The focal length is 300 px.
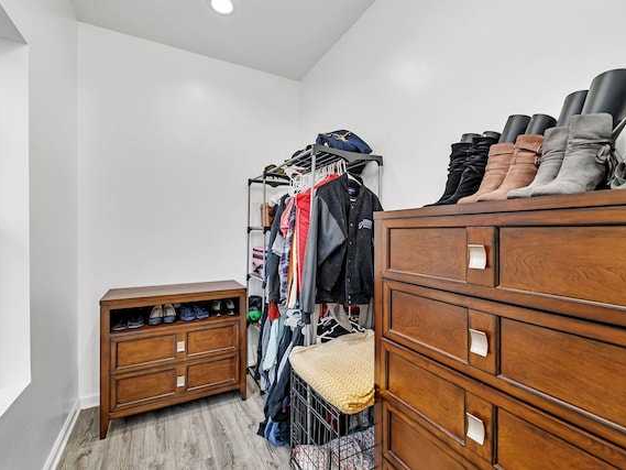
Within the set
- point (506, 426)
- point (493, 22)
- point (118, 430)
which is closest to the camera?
point (506, 426)

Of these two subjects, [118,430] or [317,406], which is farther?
[118,430]

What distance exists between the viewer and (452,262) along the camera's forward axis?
2.67ft

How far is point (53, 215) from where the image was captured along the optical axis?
1.63 metres

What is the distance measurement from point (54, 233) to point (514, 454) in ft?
7.08

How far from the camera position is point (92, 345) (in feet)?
7.14

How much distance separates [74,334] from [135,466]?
3.18ft

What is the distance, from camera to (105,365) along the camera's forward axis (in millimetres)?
1824

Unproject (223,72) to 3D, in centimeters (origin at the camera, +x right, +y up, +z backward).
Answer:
(-77, 140, -259)

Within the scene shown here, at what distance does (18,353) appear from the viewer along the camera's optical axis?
1262 mm

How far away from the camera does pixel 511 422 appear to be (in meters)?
0.67

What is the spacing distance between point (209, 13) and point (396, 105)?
1412 mm

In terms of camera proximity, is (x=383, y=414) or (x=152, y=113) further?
(x=152, y=113)

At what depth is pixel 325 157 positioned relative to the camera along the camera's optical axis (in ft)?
6.62

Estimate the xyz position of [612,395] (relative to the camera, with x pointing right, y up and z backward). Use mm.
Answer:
(524, -281, -526)

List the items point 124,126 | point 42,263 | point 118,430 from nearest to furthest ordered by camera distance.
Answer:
1. point 42,263
2. point 118,430
3. point 124,126

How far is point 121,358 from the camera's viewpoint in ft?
6.16

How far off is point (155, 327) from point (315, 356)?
1.20 meters

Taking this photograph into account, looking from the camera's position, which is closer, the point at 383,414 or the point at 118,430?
the point at 383,414

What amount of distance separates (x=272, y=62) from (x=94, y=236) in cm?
198

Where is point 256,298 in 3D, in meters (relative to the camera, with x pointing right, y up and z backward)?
(-0.50, -0.56, -2.67)

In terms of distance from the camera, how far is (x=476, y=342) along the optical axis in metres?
0.74

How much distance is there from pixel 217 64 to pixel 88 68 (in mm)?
928
